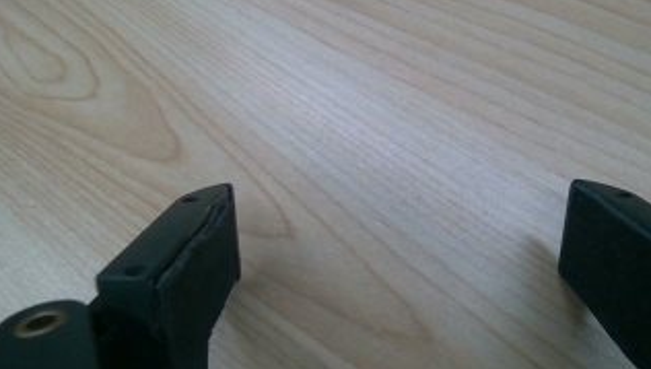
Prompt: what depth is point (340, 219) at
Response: About 11.4 cm.

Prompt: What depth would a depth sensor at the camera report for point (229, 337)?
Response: It's roughly 10.4 cm from the lens.

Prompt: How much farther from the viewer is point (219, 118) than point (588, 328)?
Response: Roughly 3.4 cm.

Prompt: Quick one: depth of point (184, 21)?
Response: Maybe 15.1 cm.

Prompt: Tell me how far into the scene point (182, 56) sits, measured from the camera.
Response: I'd estimate 14.3 cm.

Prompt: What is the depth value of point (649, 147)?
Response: Close to 11.5 cm.

